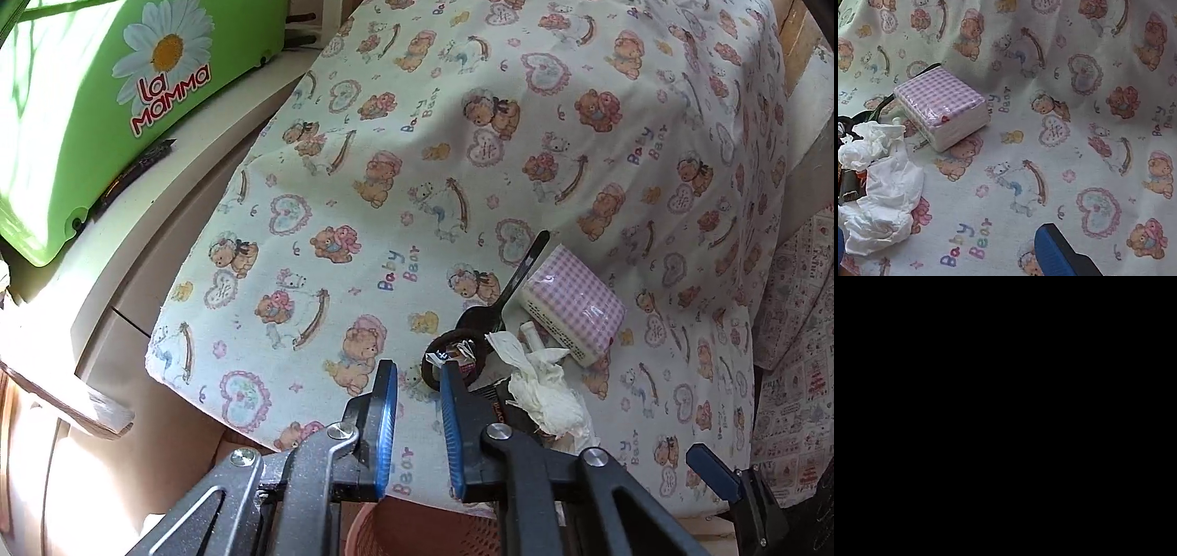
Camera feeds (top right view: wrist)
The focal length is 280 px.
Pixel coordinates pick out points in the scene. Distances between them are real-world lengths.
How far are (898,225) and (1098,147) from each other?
0.16 meters

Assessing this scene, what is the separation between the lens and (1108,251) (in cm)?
16.0

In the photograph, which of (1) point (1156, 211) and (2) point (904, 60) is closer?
(1) point (1156, 211)

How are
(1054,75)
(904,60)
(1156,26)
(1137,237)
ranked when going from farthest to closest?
(904,60) > (1054,75) > (1156,26) > (1137,237)

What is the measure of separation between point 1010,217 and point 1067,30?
16.0 cm

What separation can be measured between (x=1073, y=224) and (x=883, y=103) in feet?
0.62

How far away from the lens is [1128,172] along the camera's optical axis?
20.7 centimetres

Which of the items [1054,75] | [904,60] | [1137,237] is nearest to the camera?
[1137,237]

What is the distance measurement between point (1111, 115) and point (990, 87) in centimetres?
11.6

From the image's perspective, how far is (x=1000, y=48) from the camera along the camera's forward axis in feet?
0.80

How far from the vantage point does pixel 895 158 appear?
0.602 feet

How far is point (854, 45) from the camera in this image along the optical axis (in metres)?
0.28

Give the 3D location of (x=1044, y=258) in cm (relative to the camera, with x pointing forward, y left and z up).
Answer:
(10.4, -1.7, -4.7)

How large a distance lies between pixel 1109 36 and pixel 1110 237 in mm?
157

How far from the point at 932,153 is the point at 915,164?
0.02 meters

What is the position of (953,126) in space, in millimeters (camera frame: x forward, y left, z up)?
(206, 40, 8)

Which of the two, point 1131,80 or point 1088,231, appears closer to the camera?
point 1088,231

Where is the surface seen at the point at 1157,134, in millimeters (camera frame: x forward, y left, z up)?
(234, -142, 5)

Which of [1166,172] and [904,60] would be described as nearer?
[1166,172]

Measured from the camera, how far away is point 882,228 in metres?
0.15

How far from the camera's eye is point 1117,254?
0.520ft

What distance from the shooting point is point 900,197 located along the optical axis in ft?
0.53

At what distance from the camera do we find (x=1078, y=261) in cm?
8.8
